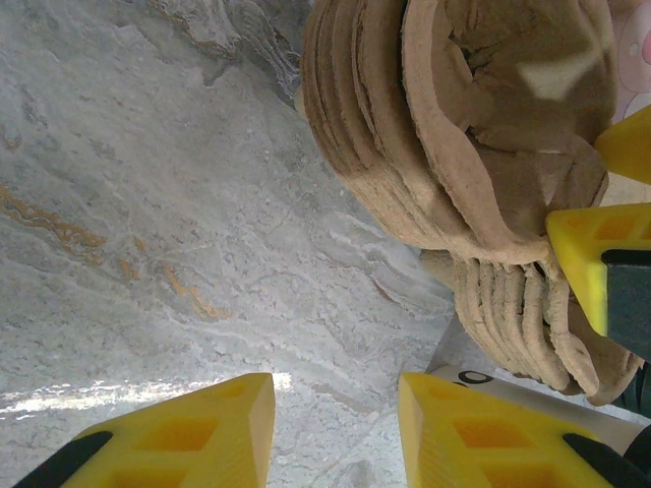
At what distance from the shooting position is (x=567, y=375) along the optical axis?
16.4cm

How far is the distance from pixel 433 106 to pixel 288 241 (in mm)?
96

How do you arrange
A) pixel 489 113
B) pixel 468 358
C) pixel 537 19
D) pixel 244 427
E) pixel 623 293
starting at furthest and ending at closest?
1. pixel 468 358
2. pixel 489 113
3. pixel 537 19
4. pixel 623 293
5. pixel 244 427

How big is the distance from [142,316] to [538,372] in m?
0.16

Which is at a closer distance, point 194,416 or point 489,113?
point 194,416

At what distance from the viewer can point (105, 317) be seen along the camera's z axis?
0.14 m

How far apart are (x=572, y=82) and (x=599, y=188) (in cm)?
4.3

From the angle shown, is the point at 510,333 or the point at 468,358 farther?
the point at 468,358

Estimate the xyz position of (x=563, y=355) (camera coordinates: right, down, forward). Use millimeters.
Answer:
(88, 42, 149)

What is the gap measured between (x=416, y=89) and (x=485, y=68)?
0.303 feet

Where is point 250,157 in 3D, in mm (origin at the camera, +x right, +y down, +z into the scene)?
(-32, -35, 158)

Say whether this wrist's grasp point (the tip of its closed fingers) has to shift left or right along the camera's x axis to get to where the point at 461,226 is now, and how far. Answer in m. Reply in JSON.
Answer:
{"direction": "right", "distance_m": 0.036}

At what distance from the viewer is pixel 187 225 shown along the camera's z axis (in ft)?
0.48

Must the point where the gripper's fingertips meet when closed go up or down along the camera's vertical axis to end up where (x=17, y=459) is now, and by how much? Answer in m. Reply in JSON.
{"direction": "down", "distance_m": 0.033}

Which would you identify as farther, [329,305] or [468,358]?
[468,358]

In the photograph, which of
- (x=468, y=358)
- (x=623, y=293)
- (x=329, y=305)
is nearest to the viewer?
(x=623, y=293)

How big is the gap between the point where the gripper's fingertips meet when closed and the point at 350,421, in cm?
12.8

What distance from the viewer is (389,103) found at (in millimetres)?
98

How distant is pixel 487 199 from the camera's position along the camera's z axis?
0.11 m

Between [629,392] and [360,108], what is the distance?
369 mm

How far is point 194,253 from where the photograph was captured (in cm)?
15.0

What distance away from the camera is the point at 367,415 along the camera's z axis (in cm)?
21.4

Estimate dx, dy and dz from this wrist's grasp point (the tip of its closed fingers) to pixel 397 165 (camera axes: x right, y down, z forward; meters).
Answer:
(0.017, -0.056, 0.014)

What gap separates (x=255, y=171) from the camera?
160 mm

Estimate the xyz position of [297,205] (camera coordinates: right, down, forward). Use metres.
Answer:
(-0.014, -0.017, 0.173)

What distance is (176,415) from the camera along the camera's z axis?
0.07 m
